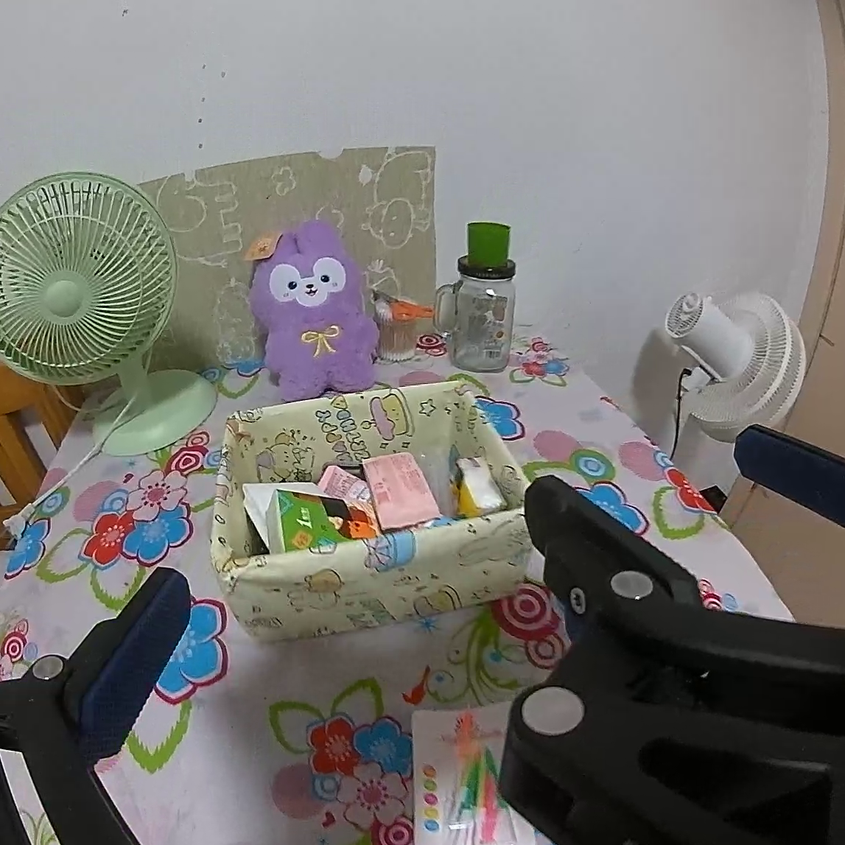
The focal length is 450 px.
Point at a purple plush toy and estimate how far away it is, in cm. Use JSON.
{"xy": [306, 292], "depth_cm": 50.9}
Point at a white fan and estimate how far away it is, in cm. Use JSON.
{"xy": [744, 345], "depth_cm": 57.9}
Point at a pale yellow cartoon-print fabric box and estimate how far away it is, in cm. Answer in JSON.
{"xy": [408, 574], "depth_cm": 26.2}
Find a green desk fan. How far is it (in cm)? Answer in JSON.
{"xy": [73, 272], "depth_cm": 31.2}
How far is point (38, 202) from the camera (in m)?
0.270
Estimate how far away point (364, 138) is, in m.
0.493
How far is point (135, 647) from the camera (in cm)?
8.0
